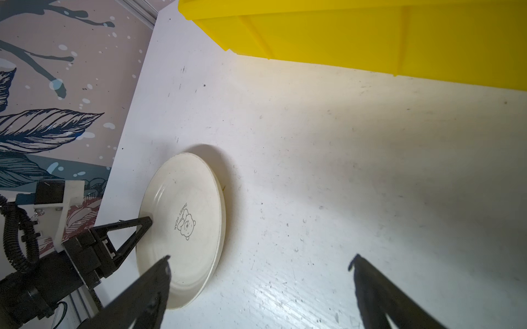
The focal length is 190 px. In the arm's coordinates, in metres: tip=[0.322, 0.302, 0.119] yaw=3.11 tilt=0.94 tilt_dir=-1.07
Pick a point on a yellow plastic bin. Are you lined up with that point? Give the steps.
Yellow plastic bin: pixel (449, 40)
Spot straight below the gripper: (323, 246)
Error right in the image ~ 0.106 m
Error up in the image ~ 0.120 m
Image right, in the arm's axes = (cos(yaw), sin(yaw)) = (cos(3.11), sin(3.11)) = (-1.000, 0.032)
Image up, in the arm's axes = (-sin(yaw), cos(yaw)) = (-0.032, -1.000)
Move = error right * image right + error up * image up = 0.106 * (-1.000, 0.032) + 0.120 * (-0.032, -1.000) = (-0.110, -0.117) m
New position = tip + move = (0.322, 0.302) + (-0.110, -0.117) = (0.212, 0.185) m
Length of the move = sqrt((-0.110)**2 + (-0.117)**2) = 0.161 m
Lined up (within 0.02 m)? 0.161 >= 0.02, so no
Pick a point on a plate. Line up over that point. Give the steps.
Plate: pixel (184, 203)
Spot straight below the gripper: (323, 246)
Error right in the image ~ -0.221 m
Error up in the image ~ 0.050 m
Image right, in the arm's axes = (cos(yaw), sin(yaw)) = (cos(3.11), sin(3.11)) = (-1.000, 0.032)
Image up, in the arm's axes = (-sin(yaw), cos(yaw)) = (-0.032, -1.000)
Move = error right * image right + error up * image up = -0.221 * (-1.000, 0.032) + 0.050 * (-0.032, -1.000) = (0.219, -0.057) m
New position = tip + move = (0.322, 0.302) + (0.219, -0.057) = (0.541, 0.245) m
Length of the move = sqrt(0.219**2 + (-0.057)**2) = 0.226 m
Lined up before the move (within 0.02 m)? 0.226 >= 0.02, so no
